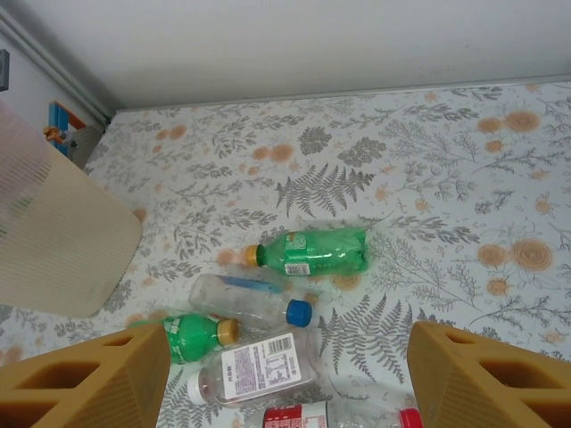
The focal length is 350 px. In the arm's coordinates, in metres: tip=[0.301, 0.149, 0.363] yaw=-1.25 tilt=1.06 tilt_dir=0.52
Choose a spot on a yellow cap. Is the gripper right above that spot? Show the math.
Yellow cap: at (228, 327)
Spot straight below the gripper: (396, 411)
Gap right in the picture ~ -0.183 m
Gap up in the picture ~ 0.093 m
Picture right, in the arm's axes = (cos(yaw), sin(yaw)) = (cos(-1.25), sin(-1.25)) = (0.315, -0.949)
Picture up, in the arm's axes = (-sin(yaw), cos(yaw)) = (0.949, 0.315)
Move = gap right * picture right + gap up * picture up = -0.183 * (0.315, -0.949) + 0.093 * (0.949, 0.315) = (0.031, 0.203) m
Target = tip + move = (0.301, 0.149) + (0.031, 0.203) = (0.332, 0.352) m
Length of the move = sqrt(0.031**2 + 0.203**2) = 0.205 m
Lined up (within 0.02 m)? 0.205 >= 0.02, so no
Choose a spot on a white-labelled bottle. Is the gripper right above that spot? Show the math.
White-labelled bottle: at (254, 302)
Spot straight below the gripper: (396, 411)
Gap right in the picture ~ -0.148 m
Gap up in the picture ~ 0.120 m
Picture right, in the arm's axes = (cos(yaw), sin(yaw)) = (cos(-1.25), sin(-1.25)) = (0.315, -0.949)
Picture up, in the arm's axes = (-sin(yaw), cos(yaw)) = (0.949, 0.315)
Move = gap right * picture right + gap up * picture up = -0.148 * (0.315, -0.949) + 0.120 * (0.949, 0.315) = (0.067, 0.178) m
Target = tip + move = (0.301, 0.149) + (0.067, 0.178) = (0.368, 0.327) m
Length of the move = sqrt(0.067**2 + 0.178**2) = 0.190 m
Lined up (within 0.02 m)? 0.190 >= 0.02, so no
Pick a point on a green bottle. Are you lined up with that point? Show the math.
Green bottle: at (335, 251)
Spot straight below the gripper: (396, 411)
Gap right in the picture ~ -0.040 m
Gap up in the picture ~ 0.168 m
Picture right, in the arm's axes = (cos(yaw), sin(yaw)) = (cos(-1.25), sin(-1.25)) = (0.315, -0.949)
Picture up, in the arm's axes = (-sin(yaw), cos(yaw)) = (0.949, 0.315)
Move = gap right * picture right + gap up * picture up = -0.040 * (0.315, -0.949) + 0.168 * (0.949, 0.315) = (0.147, 0.091) m
Target = tip + move = (0.301, 0.149) + (0.147, 0.091) = (0.448, 0.240) m
Length of the move = sqrt(0.147**2 + 0.091**2) = 0.173 m
Lined up (within 0.02 m)? 0.173 >= 0.02, so no
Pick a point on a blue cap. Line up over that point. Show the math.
Blue cap: at (300, 311)
Spot straight below the gripper: (396, 411)
Gap right in the picture ~ -0.091 m
Gap up in the picture ~ 0.104 m
Picture right, in the arm's axes = (cos(yaw), sin(yaw)) = (cos(-1.25), sin(-1.25)) = (0.315, -0.949)
Picture up, in the arm's axes = (-sin(yaw), cos(yaw)) = (0.949, 0.315)
Move = gap right * picture right + gap up * picture up = -0.091 * (0.315, -0.949) + 0.104 * (0.949, 0.315) = (0.070, 0.119) m
Target = tip + move = (0.301, 0.149) + (0.070, 0.119) = (0.371, 0.268) m
Length of the move = sqrt(0.070**2 + 0.119**2) = 0.138 m
Lined up already (within 0.02 m)? 0.138 >= 0.02, so no
